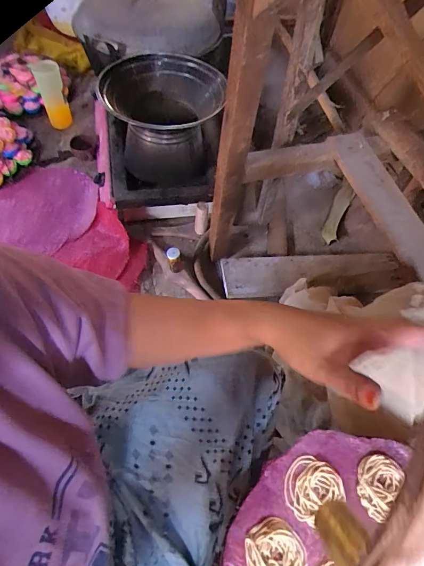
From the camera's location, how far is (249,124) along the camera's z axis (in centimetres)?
67.0

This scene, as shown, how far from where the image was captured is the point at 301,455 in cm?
44.5

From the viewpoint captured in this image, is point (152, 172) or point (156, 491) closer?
point (156, 491)

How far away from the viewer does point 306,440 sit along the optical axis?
17.71 inches

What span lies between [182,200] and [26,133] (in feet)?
2.139

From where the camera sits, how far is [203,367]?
512mm

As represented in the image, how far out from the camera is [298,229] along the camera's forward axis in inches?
46.76

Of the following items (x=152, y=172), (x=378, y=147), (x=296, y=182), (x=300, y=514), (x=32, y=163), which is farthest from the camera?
(x=296, y=182)

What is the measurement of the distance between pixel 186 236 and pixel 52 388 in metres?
0.862

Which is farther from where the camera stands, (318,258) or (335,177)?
(335,177)

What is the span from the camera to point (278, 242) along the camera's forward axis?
1.155 metres

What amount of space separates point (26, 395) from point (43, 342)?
0.037 metres

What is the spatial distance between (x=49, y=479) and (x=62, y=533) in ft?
0.160

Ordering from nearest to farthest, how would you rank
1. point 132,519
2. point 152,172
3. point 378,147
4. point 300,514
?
point 300,514
point 132,519
point 378,147
point 152,172

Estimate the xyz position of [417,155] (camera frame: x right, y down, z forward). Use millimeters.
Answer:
(465, -289, 822)

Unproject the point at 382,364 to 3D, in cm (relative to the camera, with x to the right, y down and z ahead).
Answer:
(25.0, 12.0, 53.3)

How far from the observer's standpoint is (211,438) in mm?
475

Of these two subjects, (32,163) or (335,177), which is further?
(335,177)

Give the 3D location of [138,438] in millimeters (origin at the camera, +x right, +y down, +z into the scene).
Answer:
(-97, 204, 476)

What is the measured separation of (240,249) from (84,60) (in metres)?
1.081

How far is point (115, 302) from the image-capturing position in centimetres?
38.8

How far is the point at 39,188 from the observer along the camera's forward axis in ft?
3.816

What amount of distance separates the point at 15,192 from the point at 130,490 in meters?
0.997
